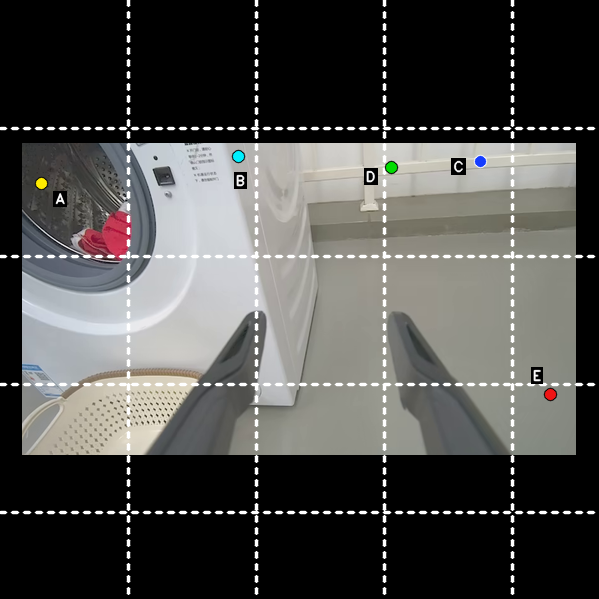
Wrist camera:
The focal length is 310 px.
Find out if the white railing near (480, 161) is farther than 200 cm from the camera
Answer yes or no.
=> No.
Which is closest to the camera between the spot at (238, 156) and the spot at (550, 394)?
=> The spot at (238, 156).
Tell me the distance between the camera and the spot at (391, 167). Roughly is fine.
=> About 106 cm.
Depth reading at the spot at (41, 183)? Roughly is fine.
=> About 58 cm.
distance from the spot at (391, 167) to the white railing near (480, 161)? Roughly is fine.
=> About 31 cm.
